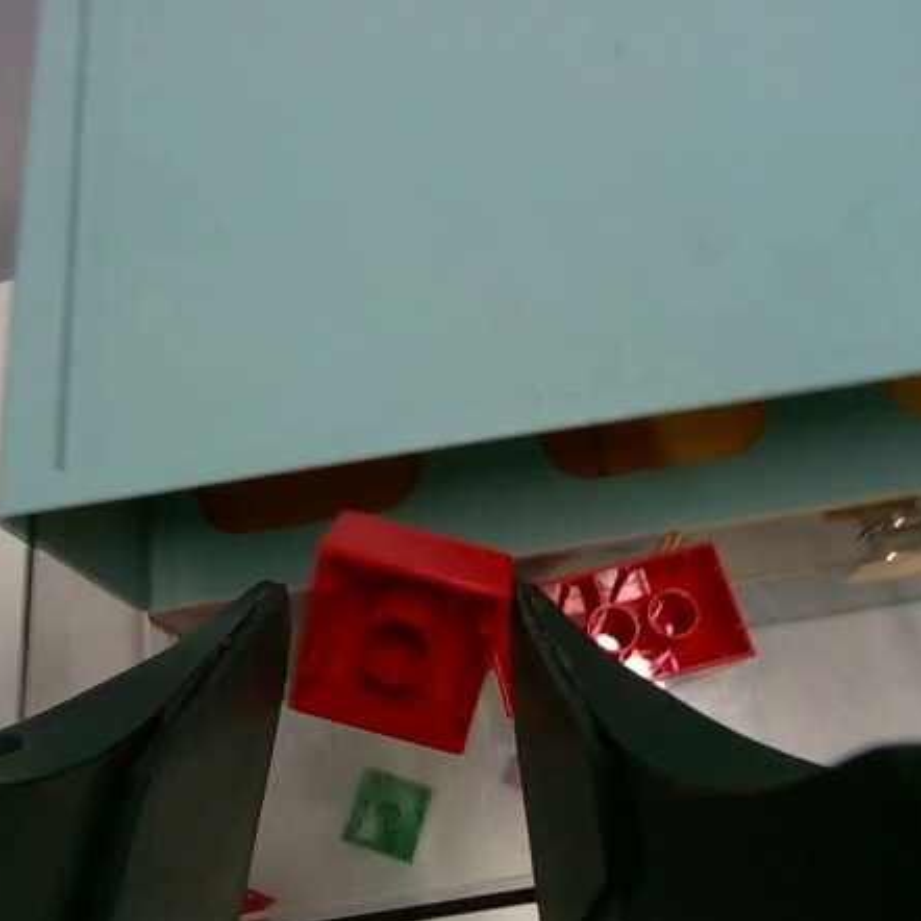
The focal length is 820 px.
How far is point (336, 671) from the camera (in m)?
0.14
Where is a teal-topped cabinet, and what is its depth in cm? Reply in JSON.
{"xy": [557, 232], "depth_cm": 19.5}
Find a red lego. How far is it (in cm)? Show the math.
Location: (392, 653)
Opposite edges: (386, 734), (440, 537)
Size in pixels = sqrt((440 - 386)**2 + (734 - 537)**2) = 204 px
Actual size ~ 3.6 cm
Distance = focal length * actual size / size in pixels = 820 * 3.6 / 204 = 14.5 cm
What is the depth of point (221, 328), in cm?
19.2
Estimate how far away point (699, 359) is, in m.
0.18
